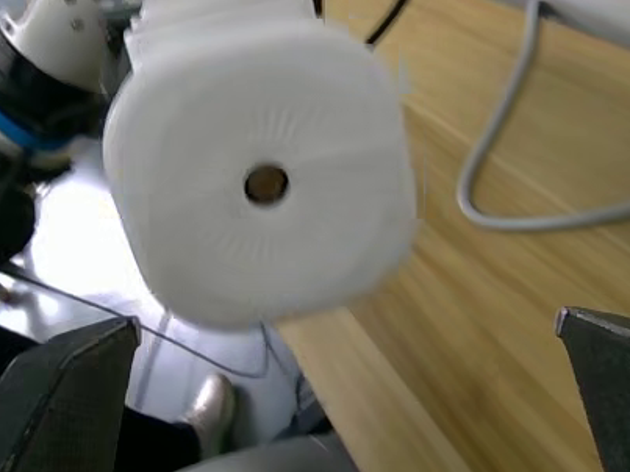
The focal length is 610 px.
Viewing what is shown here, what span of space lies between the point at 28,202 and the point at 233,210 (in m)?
0.255

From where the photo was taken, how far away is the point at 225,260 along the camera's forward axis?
0.376 ft

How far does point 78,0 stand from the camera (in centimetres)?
26.9

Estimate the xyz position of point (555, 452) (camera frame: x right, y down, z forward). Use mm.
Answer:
(113, 101, 283)

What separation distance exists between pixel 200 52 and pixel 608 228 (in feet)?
0.912

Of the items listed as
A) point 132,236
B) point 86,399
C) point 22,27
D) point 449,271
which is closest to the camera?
point 86,399

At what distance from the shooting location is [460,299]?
1.174 feet

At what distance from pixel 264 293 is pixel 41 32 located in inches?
8.50

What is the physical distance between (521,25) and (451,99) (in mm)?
69

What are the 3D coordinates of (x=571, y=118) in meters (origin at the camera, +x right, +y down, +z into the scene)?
(0.153, -0.070, 0.371)

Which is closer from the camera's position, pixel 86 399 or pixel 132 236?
pixel 86 399

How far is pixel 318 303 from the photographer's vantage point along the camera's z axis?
11.9 cm

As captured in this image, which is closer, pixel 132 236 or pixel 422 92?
pixel 132 236

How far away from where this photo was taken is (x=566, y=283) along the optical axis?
0.321 m

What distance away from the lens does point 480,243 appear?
1.212 feet

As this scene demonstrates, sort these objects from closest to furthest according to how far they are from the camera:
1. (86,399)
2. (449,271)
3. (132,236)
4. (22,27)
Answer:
(86,399)
(132,236)
(22,27)
(449,271)

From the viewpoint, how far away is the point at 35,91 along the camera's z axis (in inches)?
11.24

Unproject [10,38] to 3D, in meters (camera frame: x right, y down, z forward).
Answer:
(-0.138, -0.090, 0.276)

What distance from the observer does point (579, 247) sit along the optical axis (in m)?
0.326

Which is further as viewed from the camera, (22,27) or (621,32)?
(621,32)

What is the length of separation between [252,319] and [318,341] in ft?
0.967

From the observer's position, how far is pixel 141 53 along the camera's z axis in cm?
11.5

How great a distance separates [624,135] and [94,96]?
281mm
